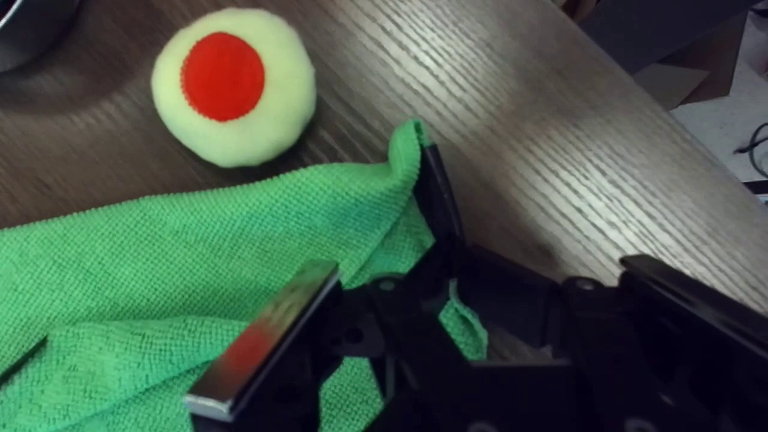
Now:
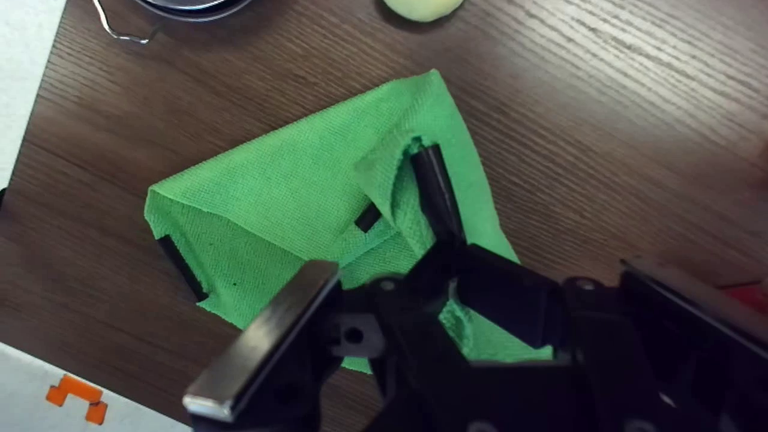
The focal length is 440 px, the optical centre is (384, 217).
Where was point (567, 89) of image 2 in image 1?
hidden
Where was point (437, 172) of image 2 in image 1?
moved
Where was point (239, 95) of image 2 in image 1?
out of view
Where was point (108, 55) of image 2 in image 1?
out of view
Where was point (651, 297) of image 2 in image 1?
on the gripper
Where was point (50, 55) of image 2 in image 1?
out of view
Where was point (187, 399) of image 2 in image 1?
on the gripper
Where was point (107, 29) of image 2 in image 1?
out of view
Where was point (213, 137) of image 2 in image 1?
out of view
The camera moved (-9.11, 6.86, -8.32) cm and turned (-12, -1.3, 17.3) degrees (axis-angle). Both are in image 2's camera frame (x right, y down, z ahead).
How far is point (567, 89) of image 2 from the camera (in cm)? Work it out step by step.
Match in image 1: hidden, so can't triangulate
Depth ≈ 26.6 cm
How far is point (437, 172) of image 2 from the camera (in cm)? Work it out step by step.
Match in image 1: it moved, so can't triangulate
Depth ≈ 17.1 cm
